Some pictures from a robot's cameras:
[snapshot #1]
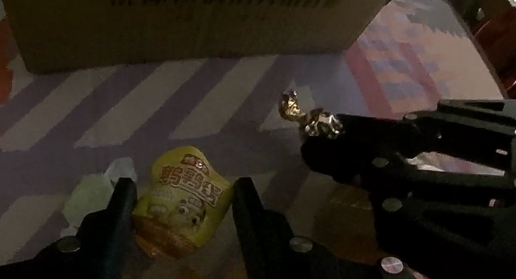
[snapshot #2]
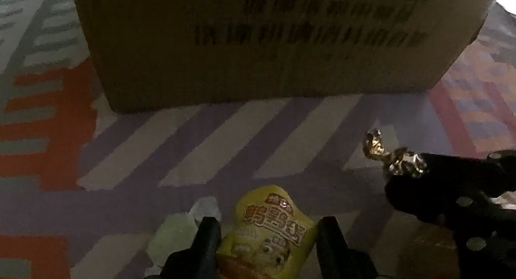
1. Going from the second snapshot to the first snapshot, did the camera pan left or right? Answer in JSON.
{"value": "right"}
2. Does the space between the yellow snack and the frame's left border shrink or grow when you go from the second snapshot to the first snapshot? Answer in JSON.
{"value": "shrink"}
